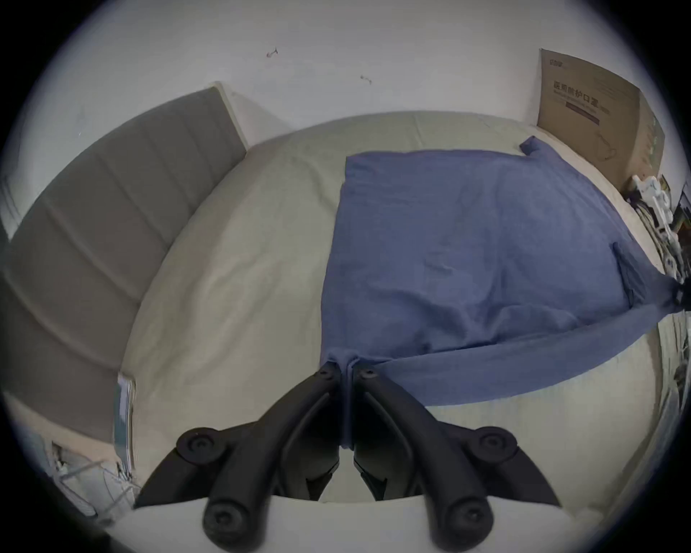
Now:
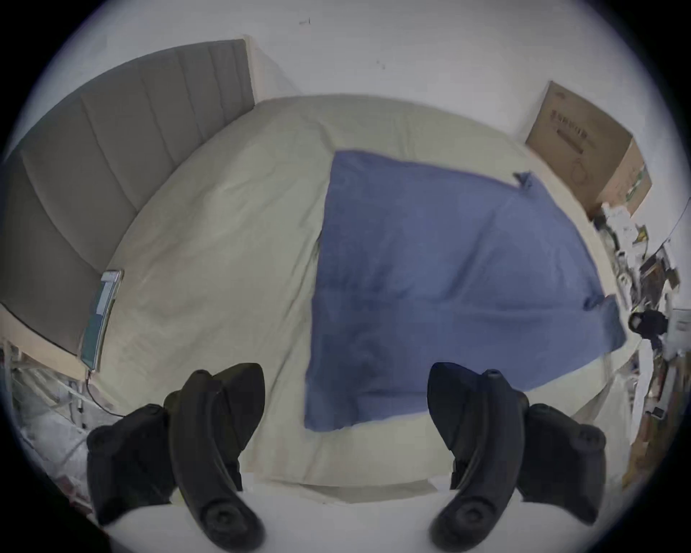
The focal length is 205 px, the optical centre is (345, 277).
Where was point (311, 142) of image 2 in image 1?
[305, 188]
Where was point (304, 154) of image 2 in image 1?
[296, 210]
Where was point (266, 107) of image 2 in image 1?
[260, 149]
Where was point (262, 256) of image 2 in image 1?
[259, 389]
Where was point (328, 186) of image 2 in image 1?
[329, 258]
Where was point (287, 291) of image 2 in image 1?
hidden
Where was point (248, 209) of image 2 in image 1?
[237, 312]
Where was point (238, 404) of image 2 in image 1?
on the gripper
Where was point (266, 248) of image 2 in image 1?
[262, 377]
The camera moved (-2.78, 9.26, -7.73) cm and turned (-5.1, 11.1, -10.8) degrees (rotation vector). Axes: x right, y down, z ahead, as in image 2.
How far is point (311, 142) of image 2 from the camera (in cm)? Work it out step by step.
In image 1: (305, 188)
Lens distortion: too large to triangulate
Depth ≈ 38.9 cm
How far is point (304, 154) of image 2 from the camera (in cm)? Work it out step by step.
In image 1: (296, 210)
Lens distortion: too large to triangulate
Depth ≈ 35.4 cm
